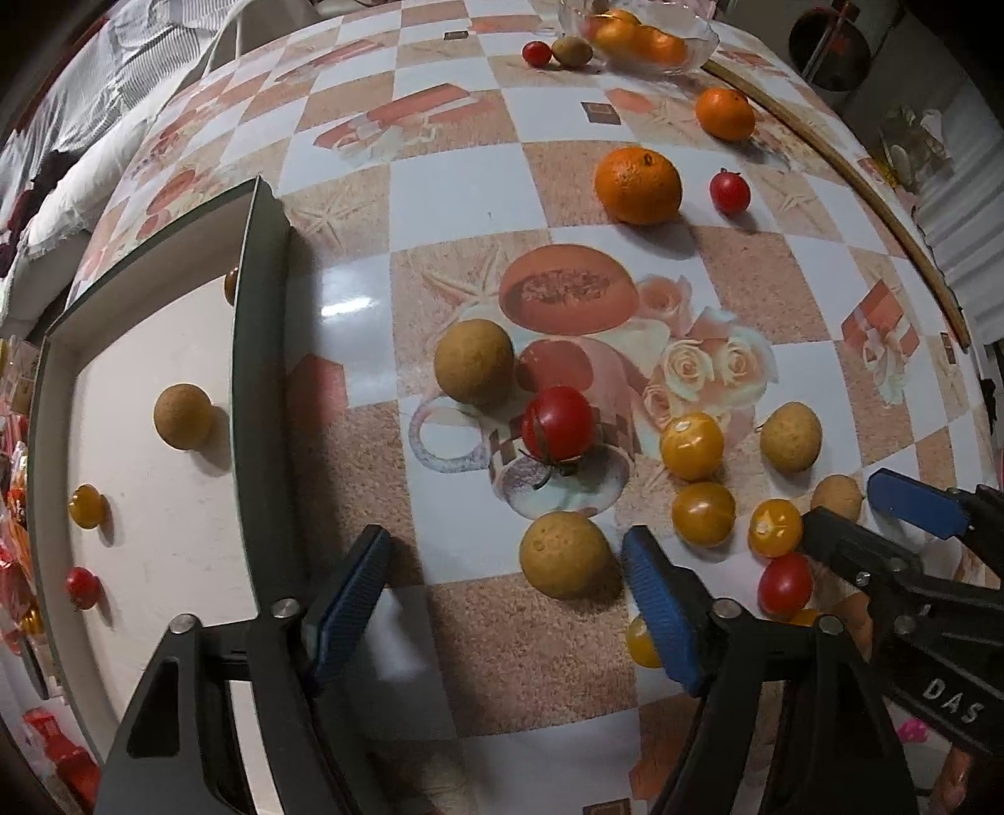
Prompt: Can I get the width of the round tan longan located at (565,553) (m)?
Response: Something like 0.025m.

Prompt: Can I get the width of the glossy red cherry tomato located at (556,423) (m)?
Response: Something like 0.023m.

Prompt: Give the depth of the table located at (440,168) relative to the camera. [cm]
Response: Its depth is about 15.2cm.

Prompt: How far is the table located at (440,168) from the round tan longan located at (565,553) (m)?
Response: Approximately 0.172m.

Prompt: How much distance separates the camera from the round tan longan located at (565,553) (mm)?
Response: Around 101mm.

